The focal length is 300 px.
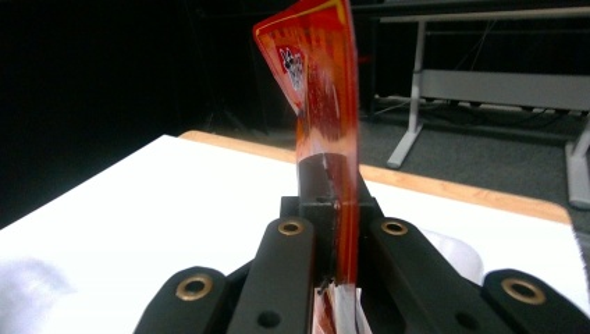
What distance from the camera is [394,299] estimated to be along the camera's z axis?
0.062 m

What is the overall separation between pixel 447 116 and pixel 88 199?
195.0 centimetres

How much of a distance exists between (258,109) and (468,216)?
1.409 metres

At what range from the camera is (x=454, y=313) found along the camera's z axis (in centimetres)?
5.0

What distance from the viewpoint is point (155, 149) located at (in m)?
0.709

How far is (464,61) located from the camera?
1.605m

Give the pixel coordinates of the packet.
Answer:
(320, 89)

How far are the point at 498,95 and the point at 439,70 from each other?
0.310 meters

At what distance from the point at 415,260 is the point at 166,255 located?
0.437m

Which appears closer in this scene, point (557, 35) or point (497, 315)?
point (497, 315)

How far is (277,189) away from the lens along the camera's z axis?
1.719ft

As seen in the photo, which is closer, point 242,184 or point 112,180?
point 242,184

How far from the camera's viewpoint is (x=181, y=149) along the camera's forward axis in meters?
0.692

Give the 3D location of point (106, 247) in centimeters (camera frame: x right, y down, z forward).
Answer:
(-28.8, 12.2, 46.1)

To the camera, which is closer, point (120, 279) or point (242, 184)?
point (120, 279)

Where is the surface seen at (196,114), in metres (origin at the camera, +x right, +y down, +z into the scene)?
(-0.534, -0.292, 1.662)

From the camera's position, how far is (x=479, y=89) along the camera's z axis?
1.507m

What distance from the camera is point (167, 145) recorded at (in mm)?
719
